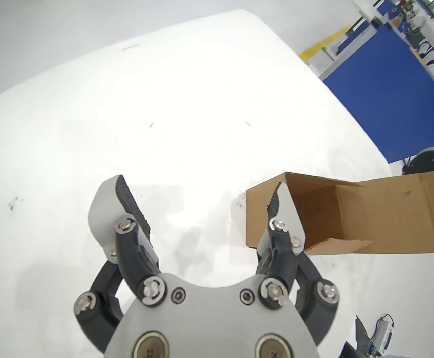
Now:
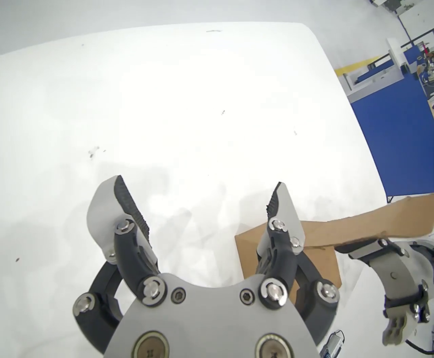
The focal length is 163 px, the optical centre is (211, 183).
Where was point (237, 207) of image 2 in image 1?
[185, 224]
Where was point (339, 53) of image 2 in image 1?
[312, 30]
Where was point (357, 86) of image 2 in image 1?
[339, 55]
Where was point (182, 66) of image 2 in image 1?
[97, 93]
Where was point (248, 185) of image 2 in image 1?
[195, 195]
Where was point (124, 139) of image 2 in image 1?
[41, 183]
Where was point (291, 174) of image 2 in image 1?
[251, 169]
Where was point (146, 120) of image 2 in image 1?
[63, 158]
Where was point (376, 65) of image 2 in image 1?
[354, 30]
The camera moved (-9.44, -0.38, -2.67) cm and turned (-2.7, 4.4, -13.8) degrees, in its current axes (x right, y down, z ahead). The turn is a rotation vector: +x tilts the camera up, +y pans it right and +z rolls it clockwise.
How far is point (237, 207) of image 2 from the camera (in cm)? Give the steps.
Match in image 1: (185, 224)
Lens distortion: small
With the camera's turn undone = (185, 224) rotated by (2.7, -4.4, 13.8) degrees = (164, 208)
Parallax in x = 164 - 237 = -73 px
Pixels from centre = 164 - 211 = -47 px
Depth = (focal length × move right - pixels from centre × move ahead) / parallax = (163 × (-9.44) - (-47) × (-2.67)) / (-73) = (-1538.72 - 125.49) / (-73) = -1664.21 / (-73) = 22.8 cm
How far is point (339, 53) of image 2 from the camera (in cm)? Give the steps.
Match in image 1: (312, 30)
Lens distortion: too large to triangulate
Depth ≈ 212.5 cm
